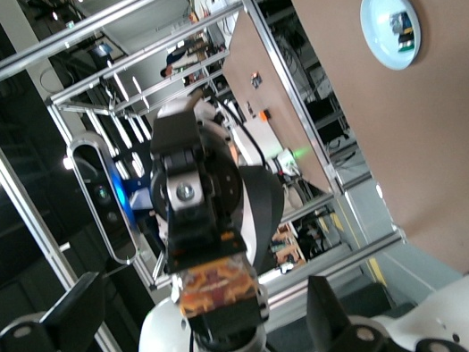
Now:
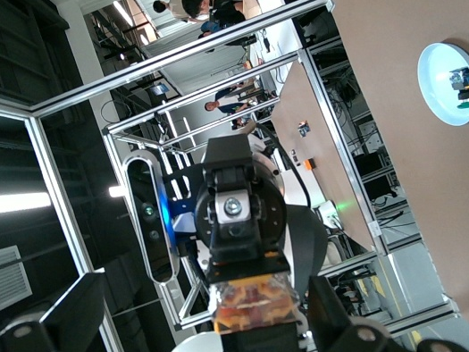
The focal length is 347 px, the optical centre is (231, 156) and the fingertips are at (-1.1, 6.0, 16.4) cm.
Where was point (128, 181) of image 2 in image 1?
[75, 168]
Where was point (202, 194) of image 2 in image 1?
[154, 172]
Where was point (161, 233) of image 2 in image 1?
[118, 214]
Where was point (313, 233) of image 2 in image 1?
[269, 191]
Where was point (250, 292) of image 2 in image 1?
[210, 276]
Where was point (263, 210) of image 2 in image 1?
[216, 186]
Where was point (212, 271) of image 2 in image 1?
[170, 259]
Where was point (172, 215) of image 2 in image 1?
[128, 194]
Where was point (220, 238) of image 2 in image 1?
[175, 224]
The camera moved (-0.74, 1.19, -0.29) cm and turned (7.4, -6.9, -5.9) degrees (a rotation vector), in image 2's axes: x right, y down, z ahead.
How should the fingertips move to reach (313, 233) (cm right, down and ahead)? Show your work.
Same point in image 1: (269, 191)
Lens distortion: small
Corrected for the turn = (269, 191) rotated by (-7.4, 6.9, 5.9) degrees = (307, 244)
Shift in y = 244 - 233 = 11 px
Pixels from centre = 244 - 156 = 88 px
Depth = (focal length * move down - pixels from centre * move ahead) / shift = (347 * 1.19 - 88 * (-0.29)) / 11 = (412.93 - (-25.52)) / 11 = 438.45 / 11 = 39.9 cm
Right of the camera = (x - centre x) * depth / focal length = (313 - 231) * 39.9 / 347 = 9.4 cm
Down from the camera = (y - centre y) * depth / focal length = (233 - 156) * 39.9 / 347 = 8.9 cm
From the fingertips = (right, down, depth) - fingertips = (9.4, 8.9, 39.9) - (-1.1, 6.0, 16.4) = (10.5, 2.9, 23.5) cm
If I closed now, would that point be between the fingertips? no
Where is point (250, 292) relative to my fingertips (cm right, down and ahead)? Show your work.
Same point in image 1: (210, 276)
Lens distortion: small
Corrected for the turn = (210, 276) rotated by (-7.4, 6.9, 5.9) degrees = (237, 328)
Shift in y = 328 - 292 = 36 px
Pixels from centre = 328 - 156 = 172 px
Depth = (focal length * move down - pixels from centre * move ahead) / shift = (347 * 1.19 - 172 * (-0.29)) / 36 = (412.93 - (-49.88)) / 36 = 462.81 / 36 = 12.9 cm
Right of the camera = (x - centre x) * depth / focal length = (250 - 231) * 12.9 / 347 = 0.7 cm
Down from the camera = (y - centre y) * depth / focal length = (292 - 156) * 12.9 / 347 = 5.1 cm
From the fingertips = (right, down, depth) - fingertips = (0.7, 5.1, 12.9) - (-1.1, 6.0, 16.4) = (1.8, -0.9, -3.5) cm
If I closed now, would that point be between the fingertips? maybe
